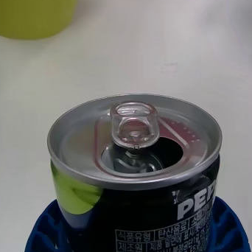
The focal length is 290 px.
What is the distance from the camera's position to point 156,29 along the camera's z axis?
1.686 feet

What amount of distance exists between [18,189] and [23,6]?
0.744 feet

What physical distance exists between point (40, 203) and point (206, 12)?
1.598ft

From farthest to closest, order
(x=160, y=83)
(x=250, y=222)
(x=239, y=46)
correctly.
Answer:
(x=239, y=46), (x=160, y=83), (x=250, y=222)

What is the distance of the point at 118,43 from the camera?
472 mm

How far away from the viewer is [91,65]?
0.433m

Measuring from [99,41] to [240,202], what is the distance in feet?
1.037

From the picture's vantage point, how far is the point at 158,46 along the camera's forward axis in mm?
491

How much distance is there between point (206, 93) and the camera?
460mm

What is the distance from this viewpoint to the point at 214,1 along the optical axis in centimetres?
61.2

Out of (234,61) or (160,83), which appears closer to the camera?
(160,83)

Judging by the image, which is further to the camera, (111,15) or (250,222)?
(111,15)

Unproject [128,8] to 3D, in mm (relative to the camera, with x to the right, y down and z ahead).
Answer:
(5, -220, 526)

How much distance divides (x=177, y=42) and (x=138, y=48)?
0.263 feet

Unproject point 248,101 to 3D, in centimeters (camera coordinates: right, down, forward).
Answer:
(20.7, -4.2, 47.6)

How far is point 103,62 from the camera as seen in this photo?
44.2cm

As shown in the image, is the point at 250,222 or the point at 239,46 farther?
the point at 239,46

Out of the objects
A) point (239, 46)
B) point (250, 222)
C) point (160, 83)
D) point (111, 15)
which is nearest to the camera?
point (250, 222)

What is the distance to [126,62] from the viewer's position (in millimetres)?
453

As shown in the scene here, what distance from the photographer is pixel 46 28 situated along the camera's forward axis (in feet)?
1.378

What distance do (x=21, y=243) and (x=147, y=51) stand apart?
33.2cm

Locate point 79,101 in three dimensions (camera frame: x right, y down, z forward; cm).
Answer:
(-6.3, -3.4, 39.6)

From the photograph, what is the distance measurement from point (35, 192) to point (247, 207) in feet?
0.860
